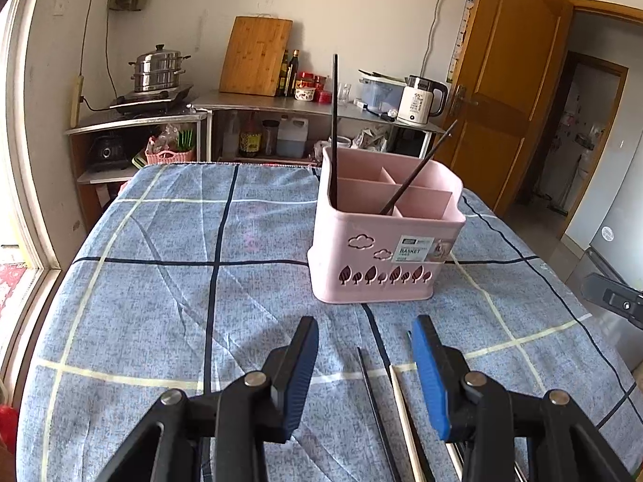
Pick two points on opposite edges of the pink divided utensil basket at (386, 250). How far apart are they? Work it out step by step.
Real size ≈ 17.1 cm
Opposite edges: (377, 302), (398, 155)
Apparent size = √((398 - 377)² + (302 - 155)²) = 148 px
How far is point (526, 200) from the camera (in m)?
3.08
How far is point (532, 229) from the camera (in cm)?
251.8
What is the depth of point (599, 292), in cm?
15.0
